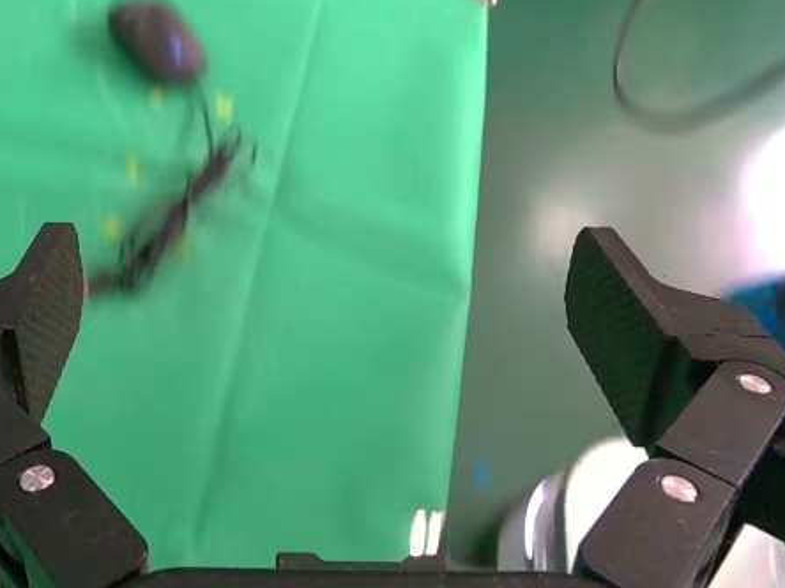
Prompt: Gust hitting the mouse on its centre-facing side: would it move left or right in the photo?
Response: Left.

Prompt: If arms enter from the left and right edges of the photo and the nearer arm always does the grasp, should the left arm take the mouse?
Response: Yes.

